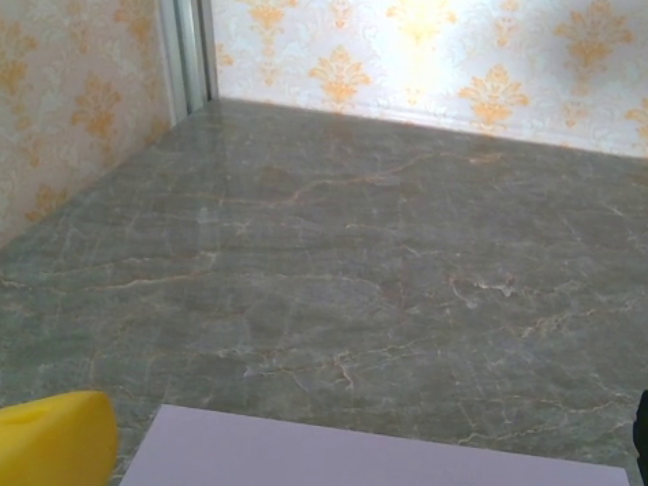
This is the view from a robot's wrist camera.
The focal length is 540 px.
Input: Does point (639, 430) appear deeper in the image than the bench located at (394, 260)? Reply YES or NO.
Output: NO.
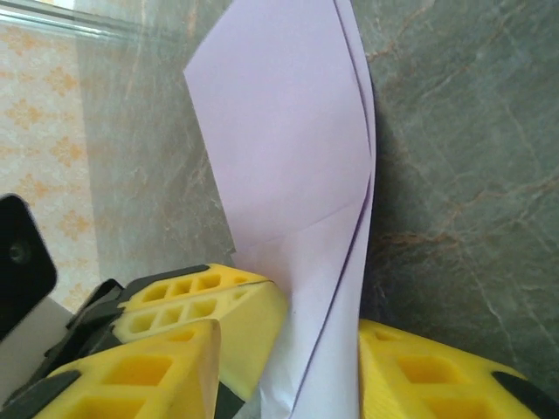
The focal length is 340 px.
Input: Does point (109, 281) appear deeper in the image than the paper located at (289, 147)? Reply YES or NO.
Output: YES.
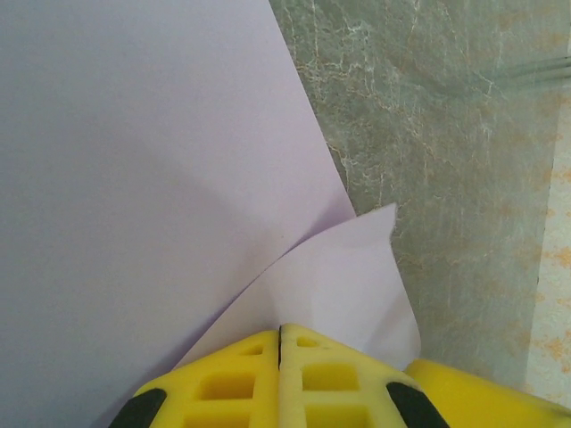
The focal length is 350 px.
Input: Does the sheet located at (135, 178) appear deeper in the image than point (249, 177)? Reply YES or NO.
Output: NO.
